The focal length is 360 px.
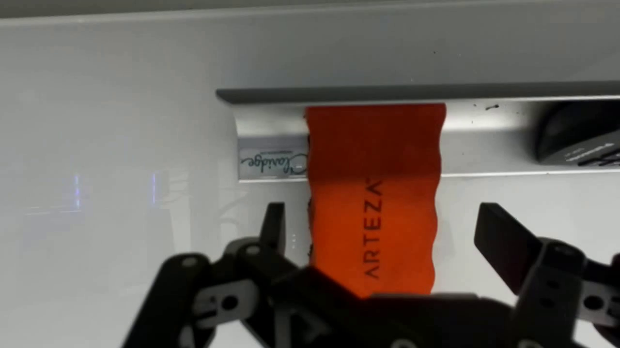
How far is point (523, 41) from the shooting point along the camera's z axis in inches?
7.73

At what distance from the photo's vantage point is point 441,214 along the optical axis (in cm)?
20.2

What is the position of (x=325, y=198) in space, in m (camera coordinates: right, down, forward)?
(0.005, 0.009, 0.145)

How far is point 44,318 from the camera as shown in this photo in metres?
0.208

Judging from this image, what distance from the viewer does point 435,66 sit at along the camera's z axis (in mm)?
196

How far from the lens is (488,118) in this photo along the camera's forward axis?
179 millimetres

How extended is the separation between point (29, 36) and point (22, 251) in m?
0.119

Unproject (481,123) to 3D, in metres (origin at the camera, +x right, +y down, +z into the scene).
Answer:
(0.085, -0.027, 0.181)

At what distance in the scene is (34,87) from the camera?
0.630ft

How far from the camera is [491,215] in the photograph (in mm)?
146

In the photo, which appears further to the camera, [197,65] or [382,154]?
[197,65]

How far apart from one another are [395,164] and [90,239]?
17.5cm

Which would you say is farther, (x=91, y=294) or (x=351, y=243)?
(x=91, y=294)

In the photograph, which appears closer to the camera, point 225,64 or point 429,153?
point 429,153

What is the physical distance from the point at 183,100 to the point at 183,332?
0.142m

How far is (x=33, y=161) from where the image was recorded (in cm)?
19.5

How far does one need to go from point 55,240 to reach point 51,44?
108 mm
